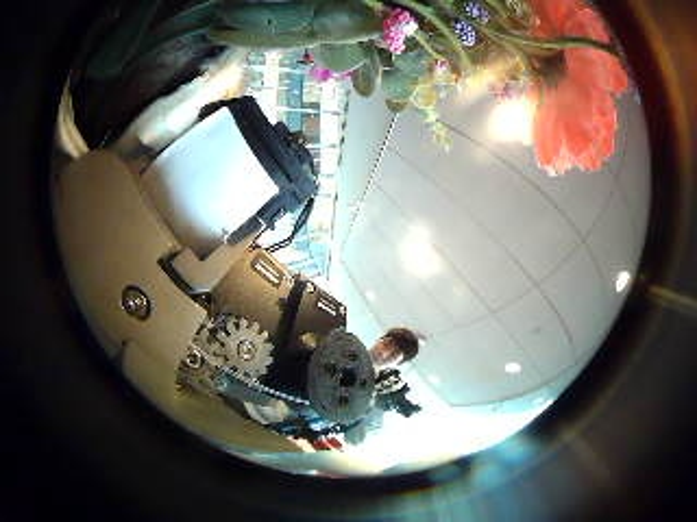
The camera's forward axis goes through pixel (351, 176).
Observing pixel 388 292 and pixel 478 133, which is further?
pixel 388 292

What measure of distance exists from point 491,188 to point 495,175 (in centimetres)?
11.8

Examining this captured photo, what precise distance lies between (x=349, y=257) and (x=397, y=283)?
1339mm

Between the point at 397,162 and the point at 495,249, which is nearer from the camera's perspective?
the point at 495,249

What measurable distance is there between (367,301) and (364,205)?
6.861 ft

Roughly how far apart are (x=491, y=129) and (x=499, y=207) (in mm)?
664

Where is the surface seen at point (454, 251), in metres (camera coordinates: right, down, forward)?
(1.067, 0.774, 1.444)

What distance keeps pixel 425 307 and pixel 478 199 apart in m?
1.646

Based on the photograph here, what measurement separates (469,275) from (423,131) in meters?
1.598

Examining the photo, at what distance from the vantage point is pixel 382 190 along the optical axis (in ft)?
7.544

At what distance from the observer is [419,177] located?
176.6 cm

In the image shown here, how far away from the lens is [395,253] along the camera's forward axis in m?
2.167

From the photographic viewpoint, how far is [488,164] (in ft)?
3.724

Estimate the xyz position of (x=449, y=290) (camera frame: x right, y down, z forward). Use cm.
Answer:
(112.3, 129.8, 145.4)

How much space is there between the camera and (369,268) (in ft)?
8.931

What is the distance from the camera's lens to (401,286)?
2.081 meters

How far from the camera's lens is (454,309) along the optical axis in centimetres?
137.2

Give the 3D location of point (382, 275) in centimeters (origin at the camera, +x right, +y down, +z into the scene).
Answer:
(50.6, 161.0, 242.5)

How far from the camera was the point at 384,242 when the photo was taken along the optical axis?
2.345m

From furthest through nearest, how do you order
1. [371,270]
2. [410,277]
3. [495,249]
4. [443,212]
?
[371,270], [410,277], [443,212], [495,249]

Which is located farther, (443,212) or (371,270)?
(371,270)

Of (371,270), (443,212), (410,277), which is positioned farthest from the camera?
(371,270)

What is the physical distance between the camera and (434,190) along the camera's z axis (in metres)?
1.621
